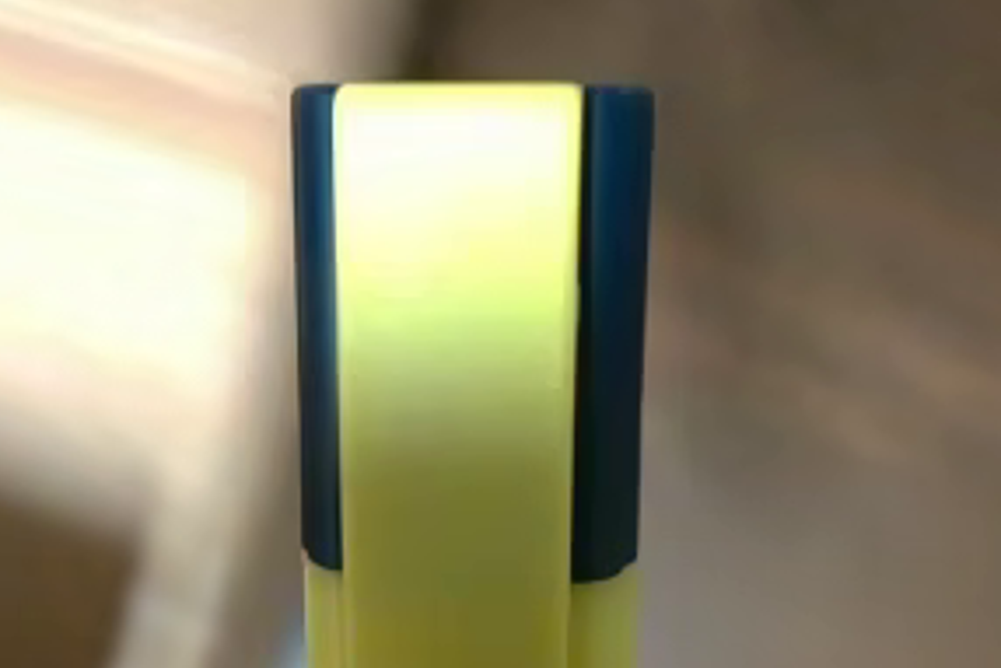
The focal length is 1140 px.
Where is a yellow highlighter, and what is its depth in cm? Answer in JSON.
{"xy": [474, 183], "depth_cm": 7.2}
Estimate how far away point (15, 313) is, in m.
0.231
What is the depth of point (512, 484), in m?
0.076
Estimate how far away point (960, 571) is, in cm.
23.5
